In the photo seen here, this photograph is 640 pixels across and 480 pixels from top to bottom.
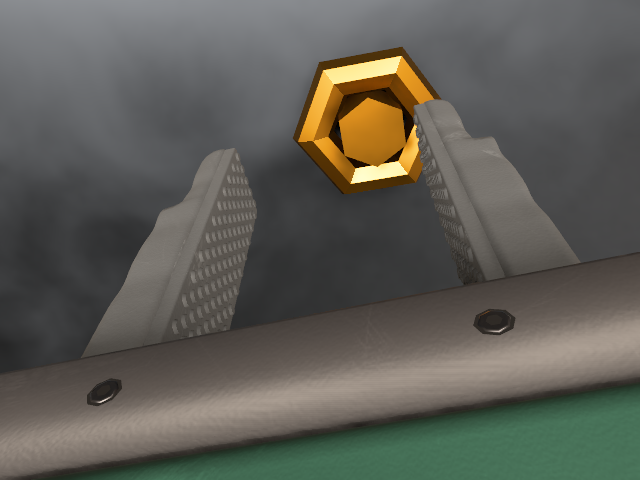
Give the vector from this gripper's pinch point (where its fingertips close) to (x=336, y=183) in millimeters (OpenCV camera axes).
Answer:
(3, 4, 37)

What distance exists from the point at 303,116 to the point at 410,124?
4.0 centimetres

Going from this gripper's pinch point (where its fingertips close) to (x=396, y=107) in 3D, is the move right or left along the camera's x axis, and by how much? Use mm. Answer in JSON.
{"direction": "right", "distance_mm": 24}

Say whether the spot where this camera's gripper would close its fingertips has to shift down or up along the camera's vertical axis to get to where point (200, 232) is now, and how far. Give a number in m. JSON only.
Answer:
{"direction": "down", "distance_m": 0.024}

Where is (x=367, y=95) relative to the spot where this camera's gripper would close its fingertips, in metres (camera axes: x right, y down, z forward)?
(0.013, -0.026, 0.019)

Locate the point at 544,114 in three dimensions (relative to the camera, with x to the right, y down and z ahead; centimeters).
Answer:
(8.8, -4.9, 22.5)

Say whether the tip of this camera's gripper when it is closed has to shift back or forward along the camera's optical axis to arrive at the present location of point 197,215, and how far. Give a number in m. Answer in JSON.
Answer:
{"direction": "back", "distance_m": 0.041}

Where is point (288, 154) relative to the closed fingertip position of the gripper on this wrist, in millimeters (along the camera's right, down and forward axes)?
(-16, -9, 49)

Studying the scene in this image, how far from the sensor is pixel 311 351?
2.82 inches

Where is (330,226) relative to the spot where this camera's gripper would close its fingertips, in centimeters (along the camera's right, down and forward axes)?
(0.1, 2.0, 6.4)

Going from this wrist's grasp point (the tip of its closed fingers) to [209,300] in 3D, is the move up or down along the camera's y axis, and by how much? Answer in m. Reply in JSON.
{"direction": "down", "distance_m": 0.039}

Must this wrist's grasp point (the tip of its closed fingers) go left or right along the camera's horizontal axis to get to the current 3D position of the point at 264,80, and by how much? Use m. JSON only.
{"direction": "left", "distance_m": 0.025}

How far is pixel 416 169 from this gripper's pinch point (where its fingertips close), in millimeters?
47

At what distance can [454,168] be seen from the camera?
0.130m

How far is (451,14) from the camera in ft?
0.683

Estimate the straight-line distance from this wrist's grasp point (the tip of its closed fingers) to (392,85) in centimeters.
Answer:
4.1

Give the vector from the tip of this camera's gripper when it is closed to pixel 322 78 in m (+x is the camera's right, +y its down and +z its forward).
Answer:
(-0.003, -0.032, 0.018)

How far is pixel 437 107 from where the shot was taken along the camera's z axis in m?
0.165

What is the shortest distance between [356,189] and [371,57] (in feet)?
0.161

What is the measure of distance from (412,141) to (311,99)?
0.040m
